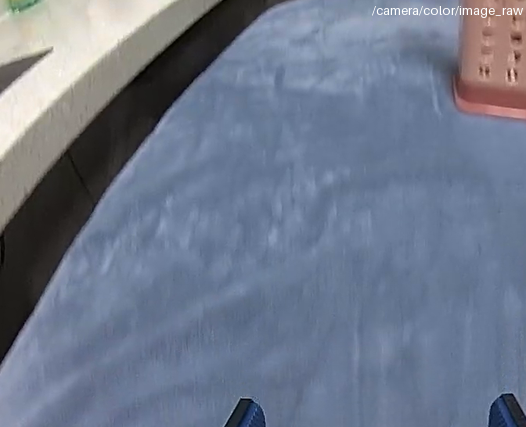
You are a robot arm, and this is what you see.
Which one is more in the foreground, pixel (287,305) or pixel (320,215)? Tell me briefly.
Pixel (287,305), I think.
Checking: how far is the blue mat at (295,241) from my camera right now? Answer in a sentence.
I'd estimate 25.9 cm.
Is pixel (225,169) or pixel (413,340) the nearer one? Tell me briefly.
Pixel (413,340).
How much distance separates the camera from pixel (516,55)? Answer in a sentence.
It's 28.6 cm away.
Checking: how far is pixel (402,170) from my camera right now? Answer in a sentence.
I'd say 28.4 cm.
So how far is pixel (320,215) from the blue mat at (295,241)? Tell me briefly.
Around 2.3 cm, point to point.
